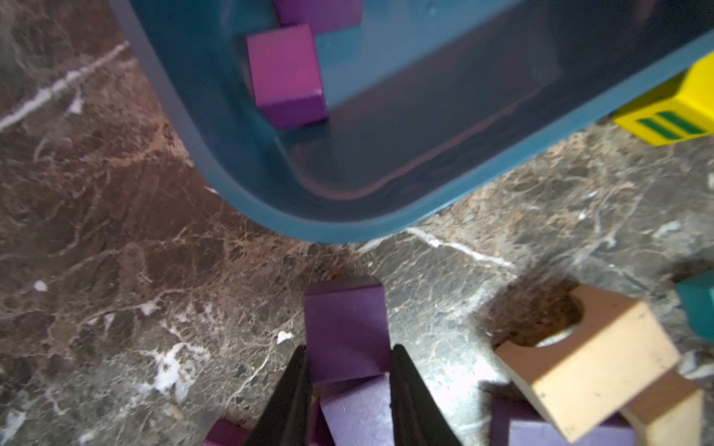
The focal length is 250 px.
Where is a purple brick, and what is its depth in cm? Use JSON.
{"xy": [328, 16], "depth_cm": 12.5}
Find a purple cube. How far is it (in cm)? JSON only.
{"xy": [286, 81], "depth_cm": 10.6}
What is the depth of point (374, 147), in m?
0.133
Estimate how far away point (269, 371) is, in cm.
13.5
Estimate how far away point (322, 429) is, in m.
0.115
